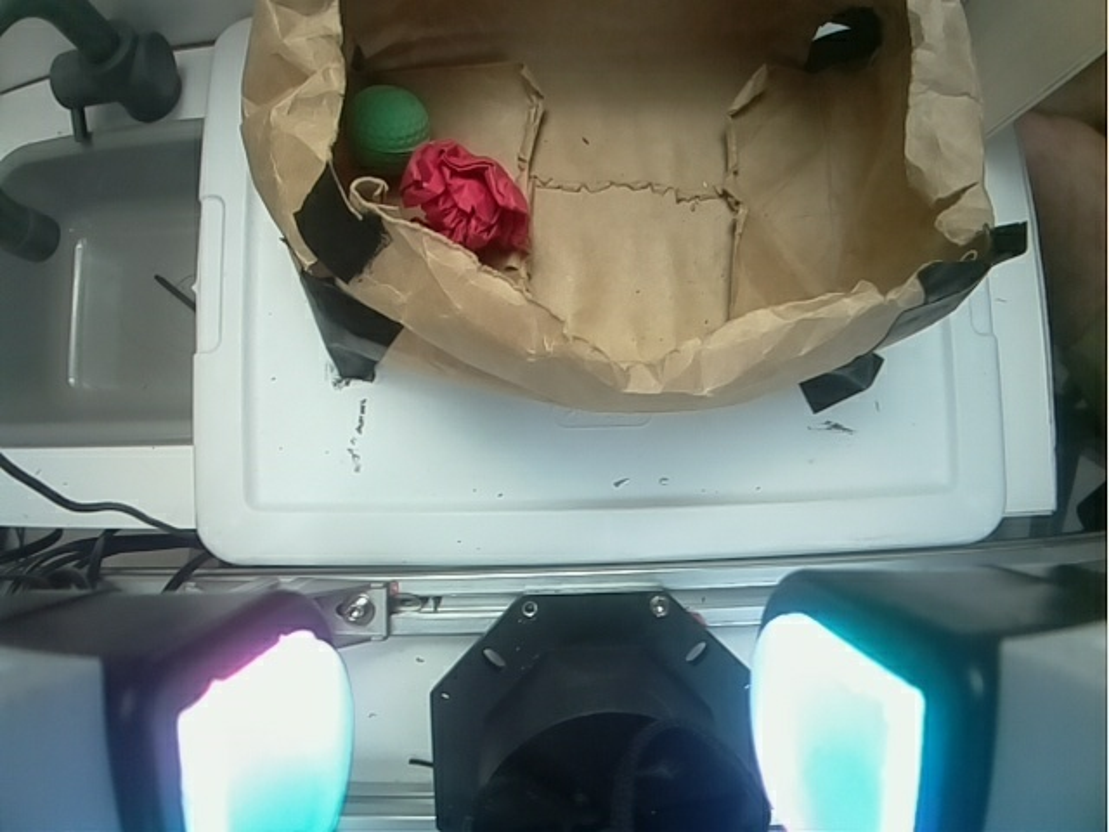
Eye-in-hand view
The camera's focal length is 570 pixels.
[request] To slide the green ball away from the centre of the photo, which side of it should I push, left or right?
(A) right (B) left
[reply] A
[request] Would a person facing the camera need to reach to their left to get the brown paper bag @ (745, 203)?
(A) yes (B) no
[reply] A
